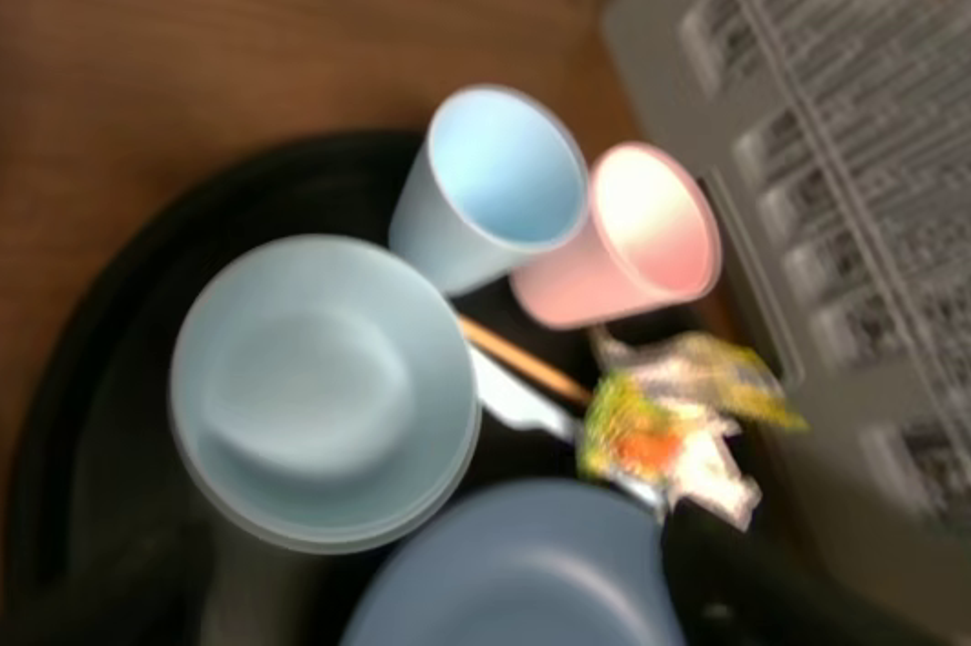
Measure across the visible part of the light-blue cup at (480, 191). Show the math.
Real size ≈ 7.3 cm
Edges: (415, 164), (577, 232)
Apparent size = sqrt((577 - 415)^2 + (232 - 164)^2) = 176 px
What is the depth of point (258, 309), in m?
0.25
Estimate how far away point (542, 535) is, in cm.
27.2
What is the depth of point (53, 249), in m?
0.25
